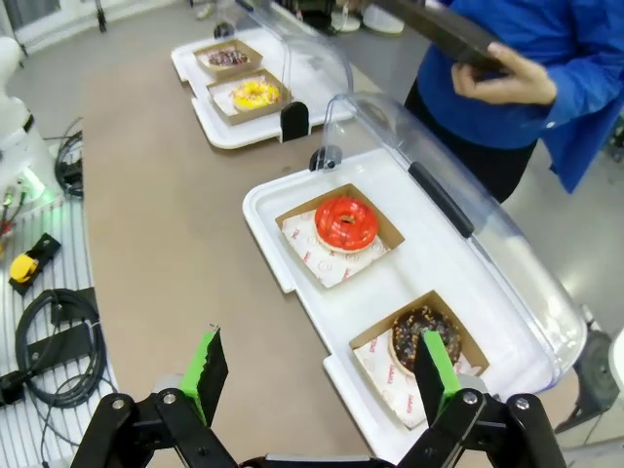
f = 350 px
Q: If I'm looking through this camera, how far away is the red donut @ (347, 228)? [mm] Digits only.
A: 485
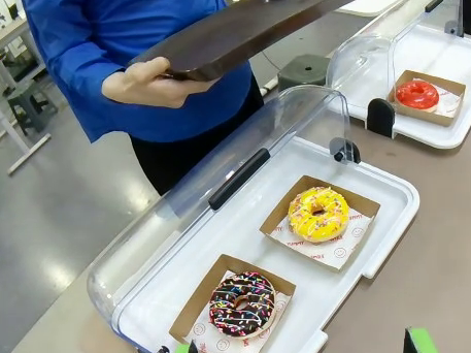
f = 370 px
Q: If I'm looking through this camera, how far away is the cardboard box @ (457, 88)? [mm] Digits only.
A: 703
